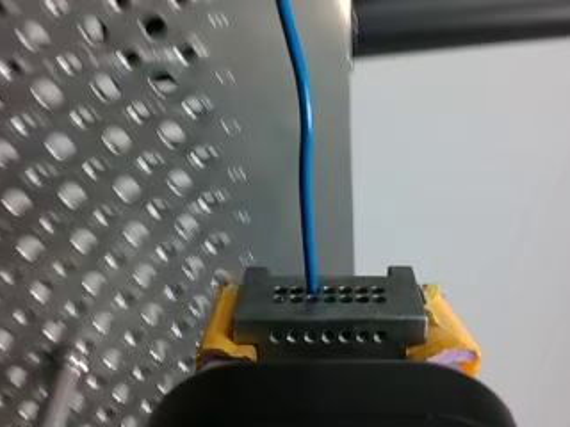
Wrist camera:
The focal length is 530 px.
Prompt: How far off is the spot at pixel (378, 342) from whoever took this picture?
1: 197 mm 2: 110 mm
Response: 2

Prompt: From the camera, how far is the spot at pixel (98, 251)?
1: 427 mm 2: 818 mm 3: 223 mm
Response: 3

Prompt: Give me the depth of the spot at pixel (175, 294).
1: 236 mm 2: 514 mm
Response: 1

Prompt: So how far away from us is the spot at pixel (200, 219) in this picture?
1: 368 mm 2: 225 mm
Response: 2

Prompt: What depth does the camera see the spot at pixel (114, 287) at?
1: 73 mm 2: 107 mm 3: 230 mm 4: 157 mm
Response: 3

Prompt: So how far away from us is the spot at pixel (63, 253) in this picture?
1: 429 mm 2: 221 mm 3: 1621 mm 4: 834 mm
Response: 2

